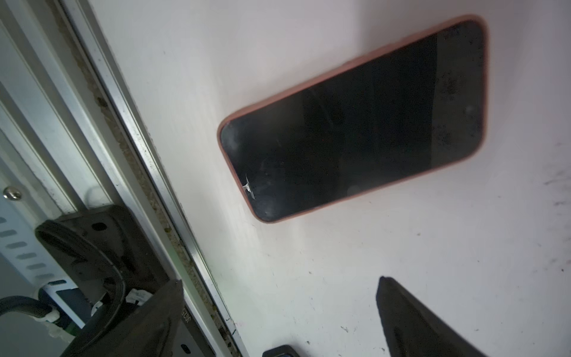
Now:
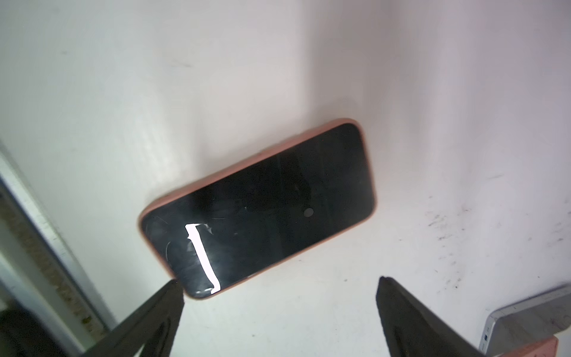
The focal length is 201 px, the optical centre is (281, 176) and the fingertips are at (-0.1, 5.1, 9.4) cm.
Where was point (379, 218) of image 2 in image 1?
[476, 164]
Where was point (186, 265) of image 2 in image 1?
[258, 185]
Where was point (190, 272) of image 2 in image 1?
[260, 193]
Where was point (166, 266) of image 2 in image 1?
[239, 182]
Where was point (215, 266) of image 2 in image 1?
[285, 190]
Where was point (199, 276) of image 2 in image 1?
[269, 198]
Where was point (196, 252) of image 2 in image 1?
[268, 171]
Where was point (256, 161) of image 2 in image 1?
[342, 71]
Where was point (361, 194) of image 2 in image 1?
[464, 126]
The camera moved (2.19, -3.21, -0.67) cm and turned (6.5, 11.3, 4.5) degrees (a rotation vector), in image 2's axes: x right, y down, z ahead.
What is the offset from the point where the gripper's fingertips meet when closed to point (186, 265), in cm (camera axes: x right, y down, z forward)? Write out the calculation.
Match in image 1: (258, 185)
Lens distortion: small, but non-square pixels can throw off triangulation
Estimated depth ≈ 13.1 cm
Right of the camera ≈ -6.2 cm
Down from the camera ≈ 5.5 cm
Offset = (right, down, depth) - fingertips = (-6.2, 5.5, 13.1) - (-0.1, 5.1, 9.4) = (-6.1, 0.4, 3.7) cm
Between the fingers? no
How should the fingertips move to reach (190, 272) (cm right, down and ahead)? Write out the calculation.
Match in image 1: (260, 193)
Lens distortion: small, but non-square pixels can throw off triangulation
Estimated depth ≈ 13.3 cm
Right of the camera ≈ -6.1 cm
Down from the camera ≈ 6.0 cm
Offset = (right, down, depth) - fingertips = (-6.1, 6.0, 13.3) - (-0.1, 5.1, 9.4) = (-6.0, 0.9, 3.9) cm
Between the fingers? no
